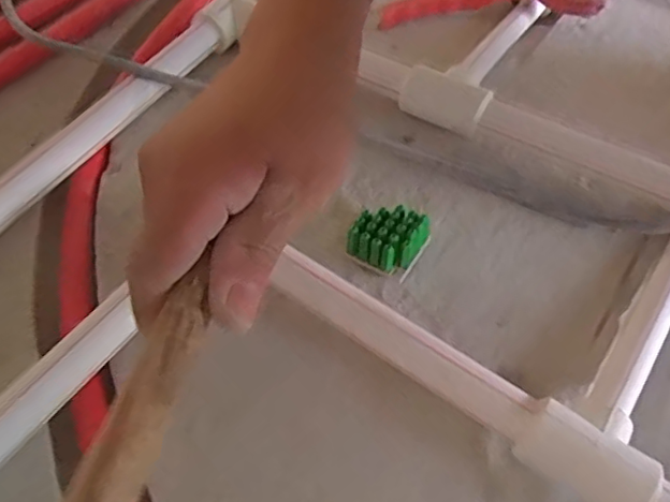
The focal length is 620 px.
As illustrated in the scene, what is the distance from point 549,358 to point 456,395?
63 mm

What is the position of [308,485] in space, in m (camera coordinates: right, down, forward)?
(-0.013, 0.119, 0.315)

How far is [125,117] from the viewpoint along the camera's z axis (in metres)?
0.440

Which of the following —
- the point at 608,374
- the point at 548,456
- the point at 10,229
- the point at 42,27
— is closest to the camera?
the point at 548,456

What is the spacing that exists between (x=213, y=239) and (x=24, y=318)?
0.644 feet

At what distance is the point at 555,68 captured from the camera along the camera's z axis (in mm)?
522

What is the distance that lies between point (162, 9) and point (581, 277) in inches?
16.58

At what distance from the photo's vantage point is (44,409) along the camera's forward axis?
0.309 metres

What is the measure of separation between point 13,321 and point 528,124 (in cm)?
38.0

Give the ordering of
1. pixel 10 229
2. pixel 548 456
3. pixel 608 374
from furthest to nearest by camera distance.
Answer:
1. pixel 10 229
2. pixel 608 374
3. pixel 548 456

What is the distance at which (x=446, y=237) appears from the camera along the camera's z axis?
0.410m

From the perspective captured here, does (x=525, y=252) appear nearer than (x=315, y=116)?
No

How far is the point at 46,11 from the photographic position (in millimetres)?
516

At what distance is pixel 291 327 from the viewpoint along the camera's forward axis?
0.352 m

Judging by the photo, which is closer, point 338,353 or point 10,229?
point 338,353

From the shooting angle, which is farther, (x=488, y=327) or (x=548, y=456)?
(x=488, y=327)

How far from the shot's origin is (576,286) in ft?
1.297

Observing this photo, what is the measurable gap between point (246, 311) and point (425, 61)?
36.4 cm

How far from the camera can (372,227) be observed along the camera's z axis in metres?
0.381

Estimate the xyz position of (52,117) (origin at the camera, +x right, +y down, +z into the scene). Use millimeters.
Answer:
(-220, -104, 471)

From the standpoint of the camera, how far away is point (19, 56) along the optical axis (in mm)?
480

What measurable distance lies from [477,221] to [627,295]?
0.100 m

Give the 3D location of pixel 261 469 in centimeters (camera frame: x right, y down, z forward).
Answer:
(-3.8, 11.2, 31.7)
